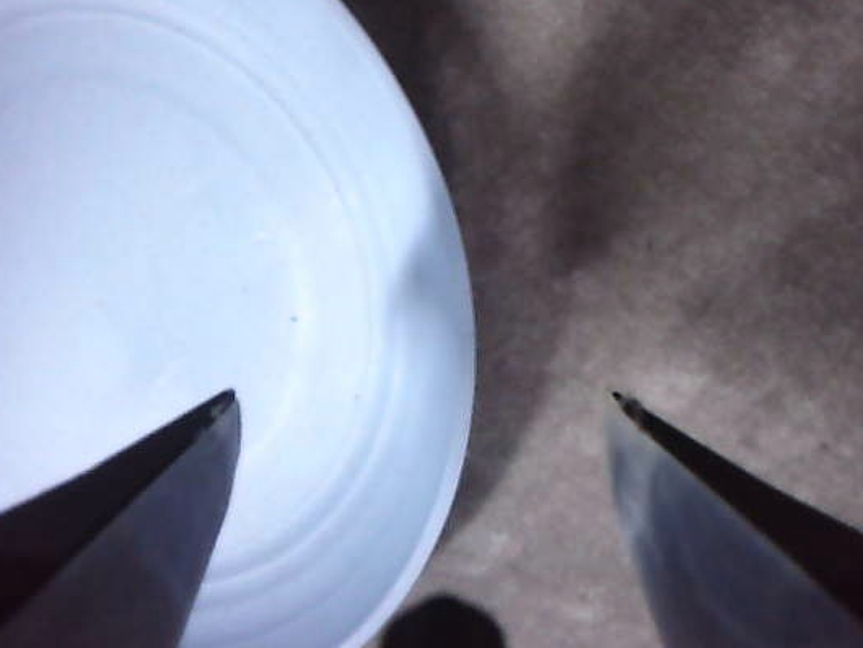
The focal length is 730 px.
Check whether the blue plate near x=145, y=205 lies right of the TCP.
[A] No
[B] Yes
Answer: [A] No
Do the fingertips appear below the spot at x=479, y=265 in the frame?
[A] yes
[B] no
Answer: [A] yes
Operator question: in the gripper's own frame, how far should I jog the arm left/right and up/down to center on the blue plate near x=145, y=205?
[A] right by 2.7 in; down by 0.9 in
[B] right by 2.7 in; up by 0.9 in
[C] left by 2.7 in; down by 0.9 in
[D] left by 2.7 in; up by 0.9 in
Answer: [D] left by 2.7 in; up by 0.9 in
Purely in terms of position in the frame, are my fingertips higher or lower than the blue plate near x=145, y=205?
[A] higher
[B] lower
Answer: [B] lower
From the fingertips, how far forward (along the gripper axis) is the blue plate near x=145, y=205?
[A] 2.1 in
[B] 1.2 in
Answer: [A] 2.1 in
